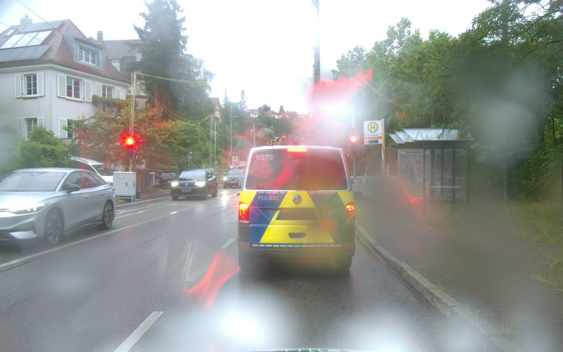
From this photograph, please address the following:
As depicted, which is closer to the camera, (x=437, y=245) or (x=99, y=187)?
(x=437, y=245)

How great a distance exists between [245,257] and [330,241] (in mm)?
1290

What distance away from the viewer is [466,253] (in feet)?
28.1

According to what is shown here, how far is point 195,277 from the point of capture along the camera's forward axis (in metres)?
7.18

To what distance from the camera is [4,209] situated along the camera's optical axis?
9075 millimetres

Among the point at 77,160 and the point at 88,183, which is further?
the point at 77,160

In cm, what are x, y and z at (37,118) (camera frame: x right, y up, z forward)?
(-1782, 371, 3397)

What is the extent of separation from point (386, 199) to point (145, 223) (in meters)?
9.56

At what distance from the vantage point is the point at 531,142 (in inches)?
780

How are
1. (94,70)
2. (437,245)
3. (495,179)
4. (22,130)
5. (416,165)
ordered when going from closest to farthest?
(437,245) → (416,165) → (495,179) → (22,130) → (94,70)

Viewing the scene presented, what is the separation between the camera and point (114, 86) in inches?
1579

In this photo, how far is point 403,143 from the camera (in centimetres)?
1748

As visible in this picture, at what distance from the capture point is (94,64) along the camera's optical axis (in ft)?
126

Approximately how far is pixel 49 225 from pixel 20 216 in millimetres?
521

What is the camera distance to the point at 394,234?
11.2m

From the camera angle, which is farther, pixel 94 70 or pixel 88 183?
pixel 94 70

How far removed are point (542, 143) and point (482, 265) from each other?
1257cm

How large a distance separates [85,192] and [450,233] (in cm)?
860

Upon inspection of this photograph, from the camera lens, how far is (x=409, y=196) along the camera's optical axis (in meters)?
19.1

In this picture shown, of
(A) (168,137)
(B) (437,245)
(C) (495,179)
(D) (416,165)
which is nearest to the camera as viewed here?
(B) (437,245)

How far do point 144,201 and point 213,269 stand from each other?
16350 mm

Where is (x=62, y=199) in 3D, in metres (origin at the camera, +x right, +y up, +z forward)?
(-4.61, -0.51, 9.78)

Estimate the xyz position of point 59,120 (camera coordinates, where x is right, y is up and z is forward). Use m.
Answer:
(-16.30, 3.64, 34.12)
